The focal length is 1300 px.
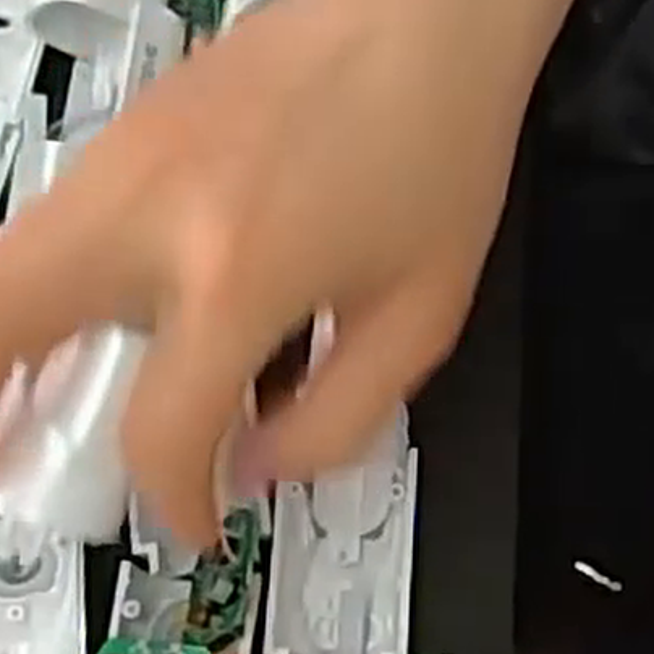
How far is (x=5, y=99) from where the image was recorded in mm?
380

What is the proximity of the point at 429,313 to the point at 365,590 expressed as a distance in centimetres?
9.7

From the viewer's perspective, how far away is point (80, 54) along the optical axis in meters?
0.372

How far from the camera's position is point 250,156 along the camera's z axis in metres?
0.234

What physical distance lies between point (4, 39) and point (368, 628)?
19.9cm

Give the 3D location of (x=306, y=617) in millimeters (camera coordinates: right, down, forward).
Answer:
(-5, 74, 326)

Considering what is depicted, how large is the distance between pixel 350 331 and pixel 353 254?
0.053ft

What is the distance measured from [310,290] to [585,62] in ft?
0.320

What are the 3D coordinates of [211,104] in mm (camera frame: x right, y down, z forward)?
(-21, -41, 242)

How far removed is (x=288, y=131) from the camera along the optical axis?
0.237 m

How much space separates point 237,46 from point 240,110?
0.017 meters

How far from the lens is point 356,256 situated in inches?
9.55

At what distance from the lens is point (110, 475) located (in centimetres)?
25.2

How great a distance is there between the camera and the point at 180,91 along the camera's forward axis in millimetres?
247

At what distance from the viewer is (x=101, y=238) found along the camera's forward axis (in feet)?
0.758

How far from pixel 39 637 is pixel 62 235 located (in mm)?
133

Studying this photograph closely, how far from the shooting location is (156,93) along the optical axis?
0.822 ft

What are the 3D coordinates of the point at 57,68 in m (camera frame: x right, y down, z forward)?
(-0.077, -0.074, 0.378)
